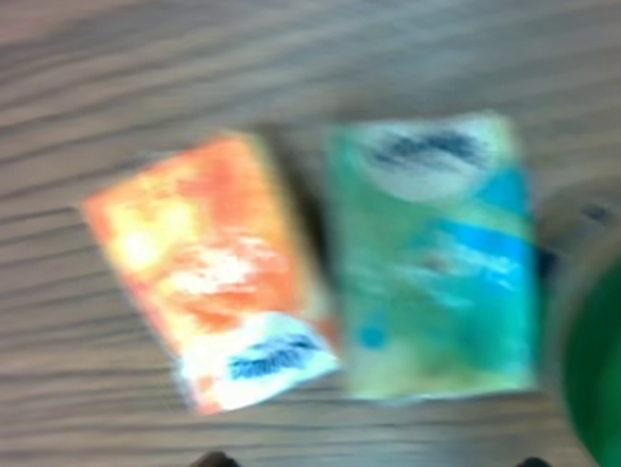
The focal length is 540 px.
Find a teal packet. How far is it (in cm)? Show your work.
Pixel: (432, 222)
Edges: (337, 265), (532, 249)
Apparent size = sqrt((532 - 337)^2 + (265 - 249)^2) = 196 px
True size: about 5.3 cm
Distance = focal length * true size / apparent size = 540 * 5.3 / 196 = 14.6 cm
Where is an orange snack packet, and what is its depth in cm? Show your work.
Pixel: (194, 229)
Edges: (164, 162), (279, 391)
Apparent size = sqrt((279 - 164)^2 + (391 - 162)^2) = 256 px
True size: about 7.3 cm
Distance = focal length * true size / apparent size = 540 * 7.3 / 256 = 15.4 cm
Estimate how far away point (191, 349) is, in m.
0.16
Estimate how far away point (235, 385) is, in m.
0.16
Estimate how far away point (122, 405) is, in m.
0.19
